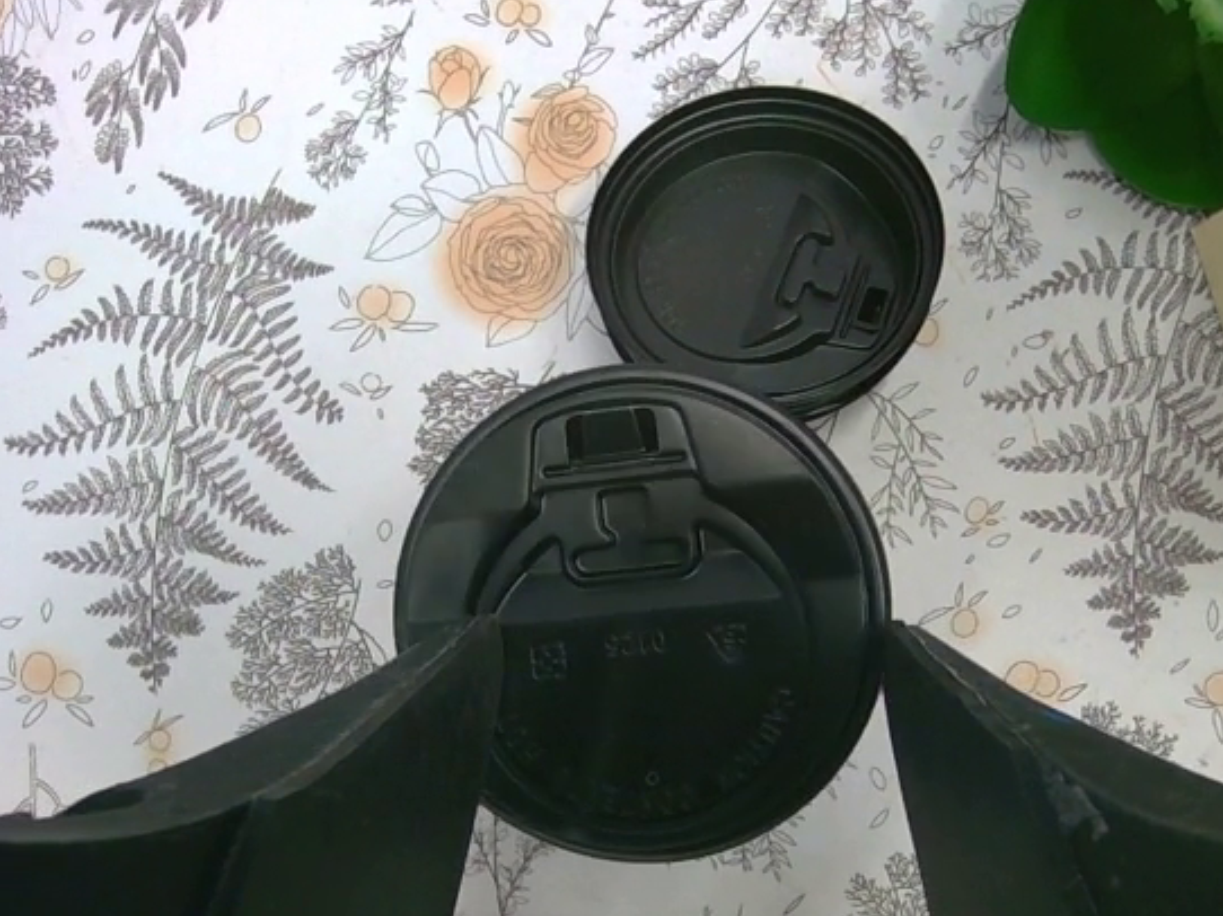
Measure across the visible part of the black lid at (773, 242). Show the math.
True size: about 9.2 cm
Endpoints: (600, 186), (930, 294)
Size in pixels = sqrt((930 - 600)^2 + (294 - 186)^2) = 347 px
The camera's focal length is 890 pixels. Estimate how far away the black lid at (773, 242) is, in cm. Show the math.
Depth = focal length * true size / size in pixels = 890 * 9.2 / 347 = 23.6 cm
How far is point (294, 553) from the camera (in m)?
0.270
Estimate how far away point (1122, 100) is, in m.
0.256
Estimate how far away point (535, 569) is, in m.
0.150
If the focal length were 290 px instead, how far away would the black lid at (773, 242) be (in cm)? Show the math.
Depth = focal length * true size / size in pixels = 290 * 9.2 / 347 = 7.7 cm
